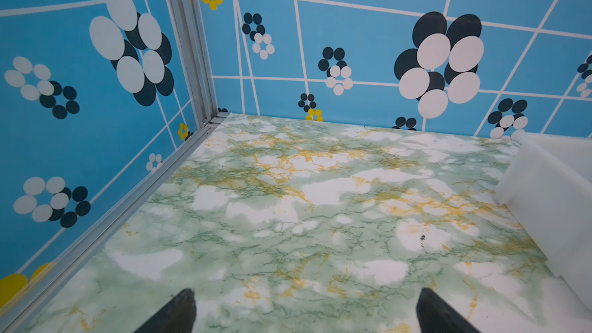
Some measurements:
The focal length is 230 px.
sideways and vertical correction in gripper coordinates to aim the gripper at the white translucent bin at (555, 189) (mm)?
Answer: It's 248 millimeters right and 27 millimeters down in the gripper's frame.
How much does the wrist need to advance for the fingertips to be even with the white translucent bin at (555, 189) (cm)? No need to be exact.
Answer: 12 centimeters more.
